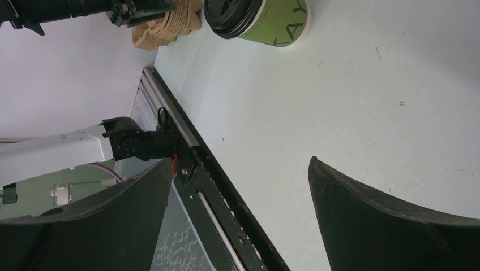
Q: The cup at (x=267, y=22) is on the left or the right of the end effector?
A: right
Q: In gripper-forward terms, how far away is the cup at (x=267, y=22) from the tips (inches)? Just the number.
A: 7.0
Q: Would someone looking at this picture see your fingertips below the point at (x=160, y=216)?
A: no
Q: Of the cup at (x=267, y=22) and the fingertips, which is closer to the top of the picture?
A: the cup at (x=267, y=22)
